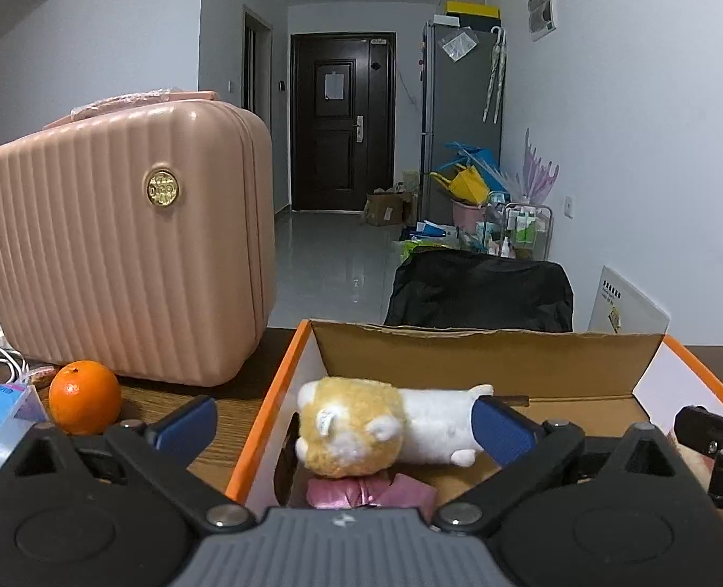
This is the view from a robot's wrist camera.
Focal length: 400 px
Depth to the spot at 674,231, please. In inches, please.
32.6 inches.
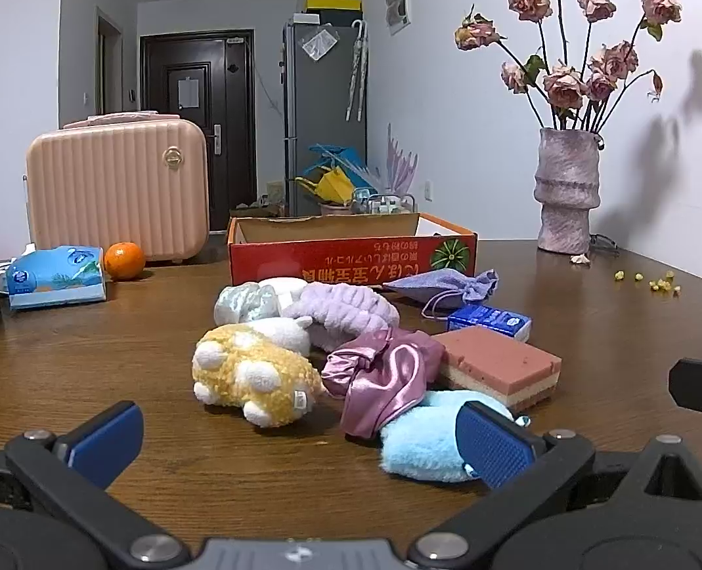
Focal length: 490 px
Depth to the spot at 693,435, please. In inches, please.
11.9 inches.
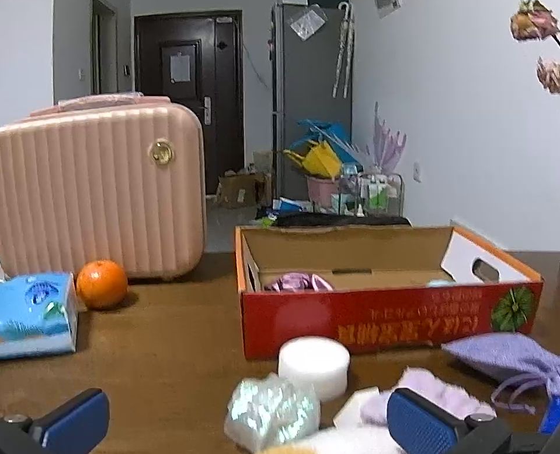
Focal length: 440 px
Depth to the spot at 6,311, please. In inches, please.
14.3 inches.
